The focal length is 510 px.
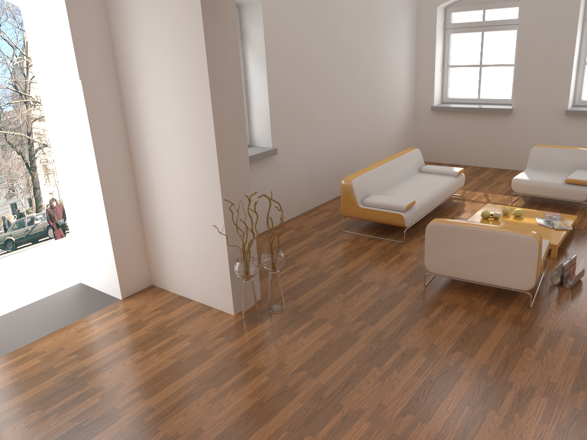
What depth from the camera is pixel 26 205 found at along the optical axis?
6037 millimetres

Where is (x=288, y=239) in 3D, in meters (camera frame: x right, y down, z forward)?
(-0.06, 0.23, 5.98)

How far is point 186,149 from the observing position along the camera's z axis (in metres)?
4.11

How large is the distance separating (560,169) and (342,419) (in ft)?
17.2

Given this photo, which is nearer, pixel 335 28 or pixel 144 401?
pixel 144 401

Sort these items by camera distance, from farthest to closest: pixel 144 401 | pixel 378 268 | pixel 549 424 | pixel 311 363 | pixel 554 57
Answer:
pixel 554 57 > pixel 378 268 > pixel 311 363 > pixel 144 401 > pixel 549 424

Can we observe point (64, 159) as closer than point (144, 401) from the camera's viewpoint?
No

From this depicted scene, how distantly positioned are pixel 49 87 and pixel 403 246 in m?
3.82

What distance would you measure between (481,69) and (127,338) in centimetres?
721

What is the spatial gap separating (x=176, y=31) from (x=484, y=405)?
131 inches

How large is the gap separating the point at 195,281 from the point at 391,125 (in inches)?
201

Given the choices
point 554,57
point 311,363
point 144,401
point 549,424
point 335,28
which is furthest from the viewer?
point 554,57

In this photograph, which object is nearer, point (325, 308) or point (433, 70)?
point (325, 308)

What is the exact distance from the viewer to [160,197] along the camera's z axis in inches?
178

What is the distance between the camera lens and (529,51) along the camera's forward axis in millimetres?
7707

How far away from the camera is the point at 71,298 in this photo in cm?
515

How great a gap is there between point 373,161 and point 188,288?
14.7 ft

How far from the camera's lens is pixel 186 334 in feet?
13.5

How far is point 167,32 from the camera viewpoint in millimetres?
3838

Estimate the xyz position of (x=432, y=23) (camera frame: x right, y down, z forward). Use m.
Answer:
(2.32, -3.27, 8.47)

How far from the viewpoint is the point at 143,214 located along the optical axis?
4.75m

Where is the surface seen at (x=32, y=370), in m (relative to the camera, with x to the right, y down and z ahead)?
(-1.93, 1.12, 3.76)

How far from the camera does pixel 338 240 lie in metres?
5.86
